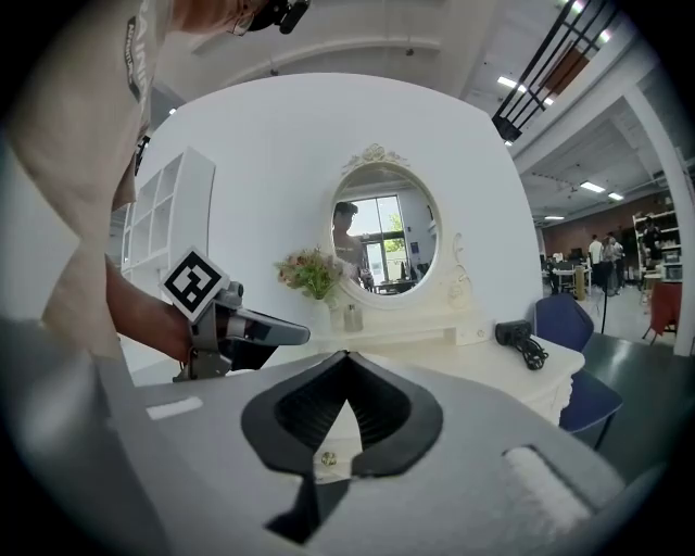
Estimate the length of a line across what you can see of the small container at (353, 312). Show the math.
True size: about 9.9 cm
Edge pixels: (354, 304), (354, 331)
Apparent size = 331 - 304 = 27 px
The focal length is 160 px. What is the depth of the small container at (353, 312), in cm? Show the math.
Distance from the camera = focal length * true size / apparent size = 160 * 9.9 / 27 = 58.7 cm
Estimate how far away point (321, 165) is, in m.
0.666
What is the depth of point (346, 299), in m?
0.649
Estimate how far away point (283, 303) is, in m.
0.712
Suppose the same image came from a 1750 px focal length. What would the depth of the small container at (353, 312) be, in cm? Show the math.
Distance from the camera = focal length * true size / apparent size = 1750 * 9.9 / 27 = 641.7 cm
